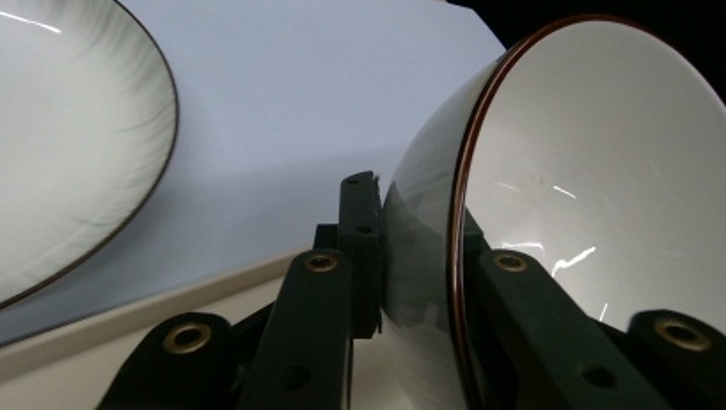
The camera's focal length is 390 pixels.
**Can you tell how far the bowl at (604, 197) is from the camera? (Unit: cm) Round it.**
The bowl at (604, 197) sits about 17 cm away.

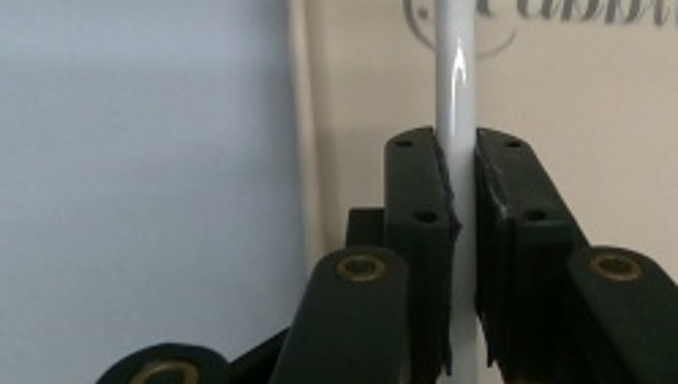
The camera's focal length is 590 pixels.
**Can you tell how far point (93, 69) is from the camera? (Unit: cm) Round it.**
Point (93, 69) sits about 13 cm away.

